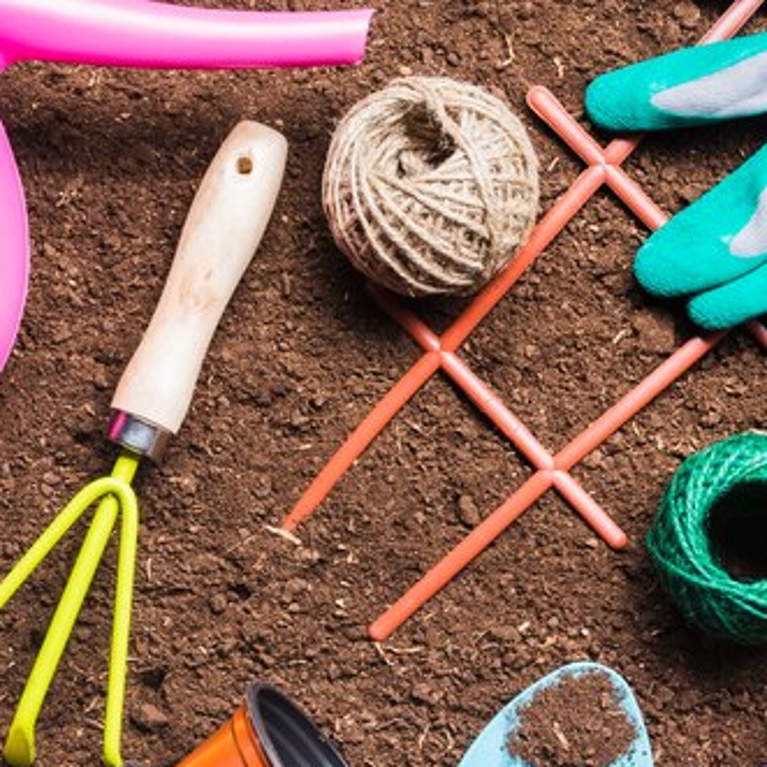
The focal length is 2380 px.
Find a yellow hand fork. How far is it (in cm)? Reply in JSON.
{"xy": [137, 432], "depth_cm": 91.9}
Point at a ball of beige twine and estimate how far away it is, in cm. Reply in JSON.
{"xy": [429, 186], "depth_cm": 88.6}
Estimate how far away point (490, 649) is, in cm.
94.6
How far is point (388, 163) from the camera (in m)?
0.896
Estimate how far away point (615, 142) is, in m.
0.946
